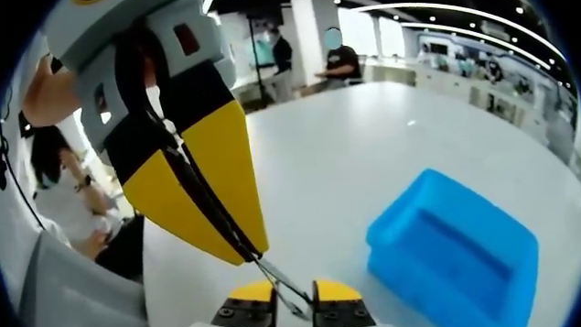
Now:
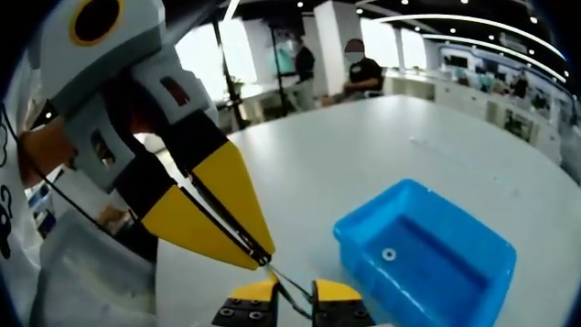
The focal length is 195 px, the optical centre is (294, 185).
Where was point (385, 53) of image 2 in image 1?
[363, 42]
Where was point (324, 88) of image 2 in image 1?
[302, 78]
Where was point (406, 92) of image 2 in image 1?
[386, 79]
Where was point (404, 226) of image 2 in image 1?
[426, 220]
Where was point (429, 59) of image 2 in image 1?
[408, 46]
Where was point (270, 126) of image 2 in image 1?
[252, 118]
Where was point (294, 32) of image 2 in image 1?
[272, 22]
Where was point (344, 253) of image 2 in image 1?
[374, 258]
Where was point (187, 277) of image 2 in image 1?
[185, 303]
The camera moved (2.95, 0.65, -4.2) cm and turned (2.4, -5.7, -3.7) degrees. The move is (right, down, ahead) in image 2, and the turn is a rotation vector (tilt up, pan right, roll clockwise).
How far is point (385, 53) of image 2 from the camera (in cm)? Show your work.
In image 1: (363, 42)
Lens distortion: too large to triangulate
Depth ≈ 320.4 cm
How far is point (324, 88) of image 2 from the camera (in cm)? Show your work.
In image 1: (302, 78)
Lens distortion: too large to triangulate
Depth ≈ 339.5 cm
